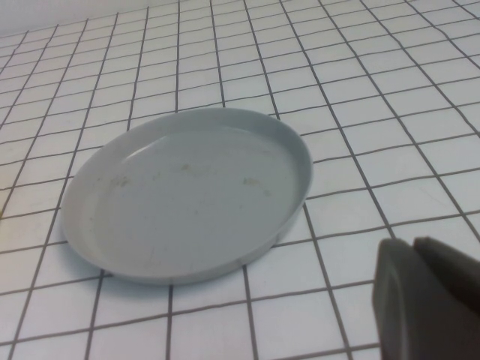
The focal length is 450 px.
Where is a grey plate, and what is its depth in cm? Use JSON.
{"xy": [182, 200], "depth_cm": 36.8}
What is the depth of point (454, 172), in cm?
34.2
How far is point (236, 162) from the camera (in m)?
0.39
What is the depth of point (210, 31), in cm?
64.9
